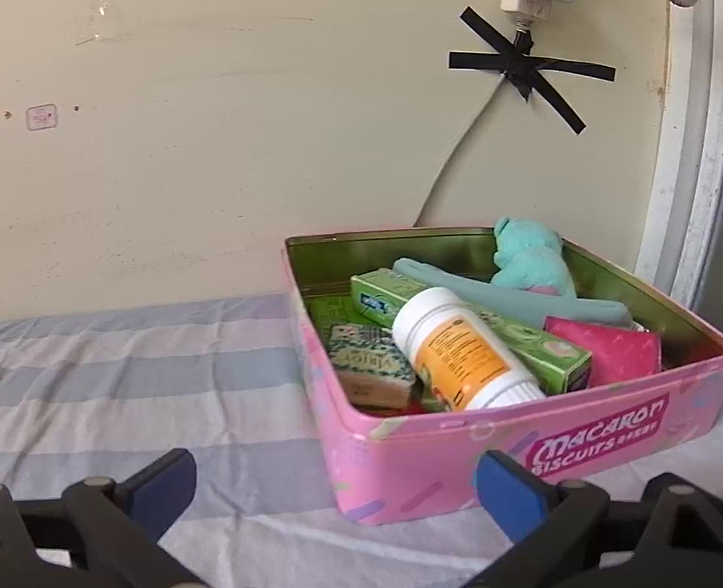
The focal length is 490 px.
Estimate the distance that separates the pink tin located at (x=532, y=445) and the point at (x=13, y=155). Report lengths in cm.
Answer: 51.7 centimeters
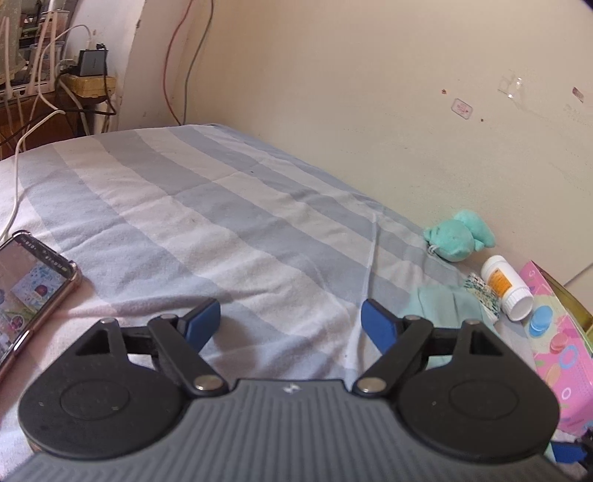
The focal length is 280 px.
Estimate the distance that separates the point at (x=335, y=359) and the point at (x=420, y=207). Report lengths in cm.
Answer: 36.8 centimeters
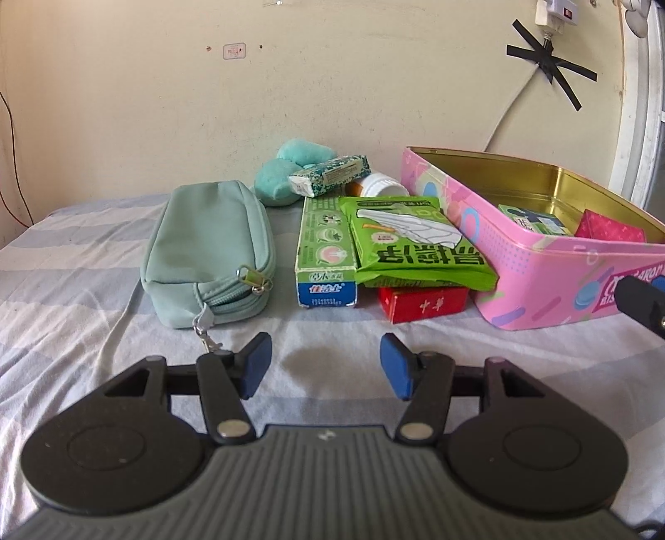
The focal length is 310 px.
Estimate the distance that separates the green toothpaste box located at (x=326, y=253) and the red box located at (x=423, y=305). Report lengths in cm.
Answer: 7.3 centimeters
